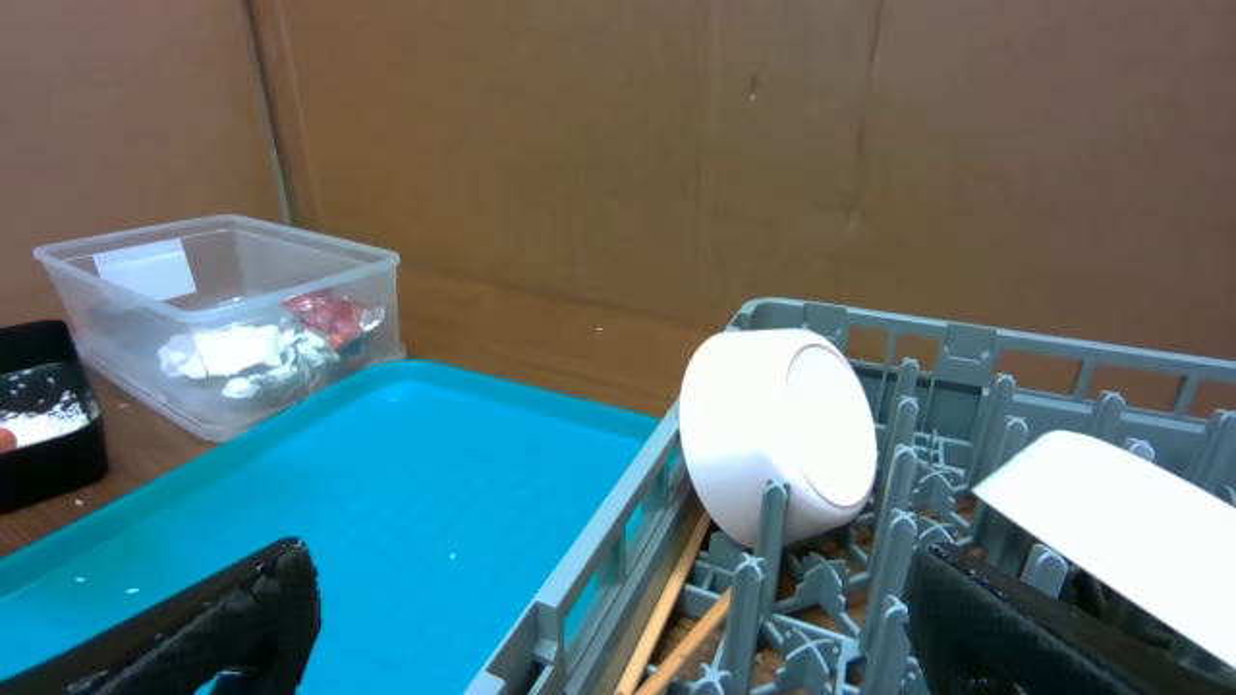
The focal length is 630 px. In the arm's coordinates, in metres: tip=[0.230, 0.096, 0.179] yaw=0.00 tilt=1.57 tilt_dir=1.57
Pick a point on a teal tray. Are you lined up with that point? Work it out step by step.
Teal tray: pixel (439, 470)
Spot straight below the gripper: below the image
Error right in the image ≈ -0.119 m
Error up in the image ≈ 0.288 m
Image right, in the arm's axes = (cos(yaw), sin(yaw)) = (cos(0.00), sin(0.00)) = (1.000, 0.000)
Image up, in the arm's axes = (-sin(yaw), cos(yaw)) = (0.000, 1.000)
Move = error right * image right + error up * image up = -0.119 * (1.000, 0.000) + 0.288 * (0.000, 1.000) = (-0.119, 0.288) m
Goal = tip + move = (0.230, 0.096) + (-0.119, 0.288) = (0.111, 0.384) m
Length of the move = sqrt((-0.119)^2 + 0.288^2) = 0.312 m
Lined up (within 0.02 m)? 0.312 >= 0.02, so no
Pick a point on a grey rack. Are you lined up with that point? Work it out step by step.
Grey rack: pixel (958, 417)
Spot straight below the gripper: below the image
Error right in the image ≈ 0.245 m
Error up in the image ≈ 0.307 m
Image right, in the arm's axes = (cos(yaw), sin(yaw)) = (cos(0.00), sin(0.00)) = (1.000, 0.000)
Image up, in the arm's axes = (-sin(yaw), cos(yaw)) = (0.000, 1.000)
Move = error right * image right + error up * image up = 0.245 * (1.000, 0.000) + 0.307 * (0.000, 1.000) = (0.245, 0.307) m
Goal = tip + move = (0.230, 0.096) + (0.245, 0.307) = (0.475, 0.403) m
Length of the move = sqrt(0.245^2 + 0.307^2) = 0.393 m
Lined up (within 0.02 m)? 0.393 >= 0.02, so no
